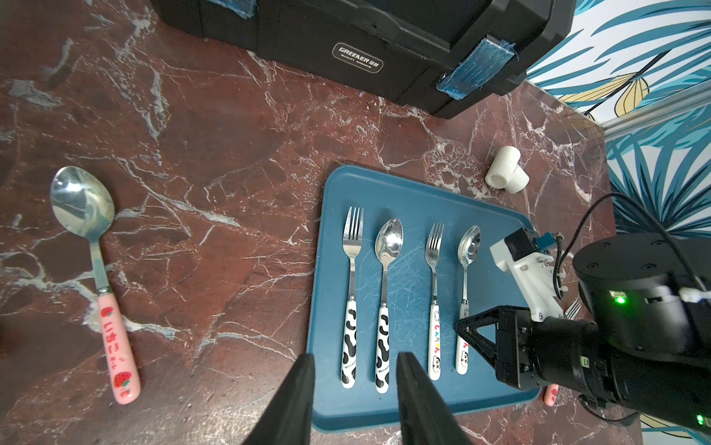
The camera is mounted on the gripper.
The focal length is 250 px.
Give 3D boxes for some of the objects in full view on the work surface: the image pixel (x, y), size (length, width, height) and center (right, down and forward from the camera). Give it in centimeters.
1. spoon with pink handle: [80, 202], [17.4, 3.4, 2.1], [-20.2, 4.6, 19.7] cm

